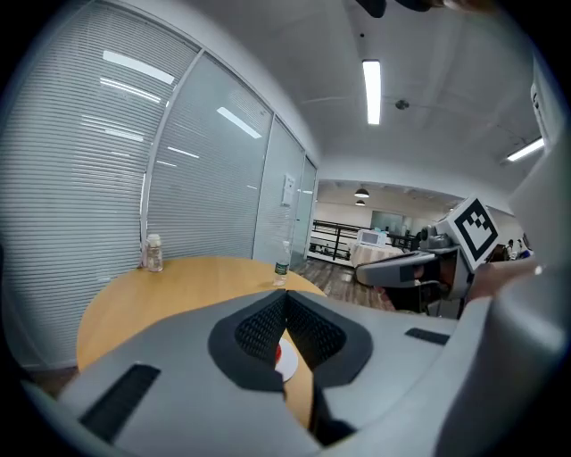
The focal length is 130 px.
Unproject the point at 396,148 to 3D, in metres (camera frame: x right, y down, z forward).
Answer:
(2.669, -1.898, 2.428)

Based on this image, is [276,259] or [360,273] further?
[276,259]

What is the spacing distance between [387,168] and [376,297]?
2801 millimetres

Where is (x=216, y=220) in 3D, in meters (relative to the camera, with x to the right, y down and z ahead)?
(-0.580, -0.052, 1.049)

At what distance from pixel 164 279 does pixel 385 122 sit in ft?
12.948

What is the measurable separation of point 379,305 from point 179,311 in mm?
2245

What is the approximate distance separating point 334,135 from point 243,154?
10.325ft

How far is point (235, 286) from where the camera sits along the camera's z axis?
0.572 m

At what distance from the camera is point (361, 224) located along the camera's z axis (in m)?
4.599

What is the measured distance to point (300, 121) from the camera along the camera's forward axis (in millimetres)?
2016

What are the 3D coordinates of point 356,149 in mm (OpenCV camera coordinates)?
(1774, -1957, 2890)

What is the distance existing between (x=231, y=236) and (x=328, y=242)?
10.094ft

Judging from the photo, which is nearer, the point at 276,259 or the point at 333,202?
the point at 276,259

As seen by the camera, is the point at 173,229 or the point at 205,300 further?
the point at 173,229

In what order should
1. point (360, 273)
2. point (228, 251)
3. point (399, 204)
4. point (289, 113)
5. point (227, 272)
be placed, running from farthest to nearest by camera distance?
point (399, 204), point (289, 113), point (228, 251), point (227, 272), point (360, 273)

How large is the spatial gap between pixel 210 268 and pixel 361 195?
15.840ft

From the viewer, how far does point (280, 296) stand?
0.095 m

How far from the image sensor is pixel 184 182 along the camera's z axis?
0.759m

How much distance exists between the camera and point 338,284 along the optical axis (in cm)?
219.0

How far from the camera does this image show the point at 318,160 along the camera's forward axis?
306.5 cm

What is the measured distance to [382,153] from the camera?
261.0cm

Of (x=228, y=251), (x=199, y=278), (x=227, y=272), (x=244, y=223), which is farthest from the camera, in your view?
(x=244, y=223)

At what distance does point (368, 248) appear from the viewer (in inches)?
76.98
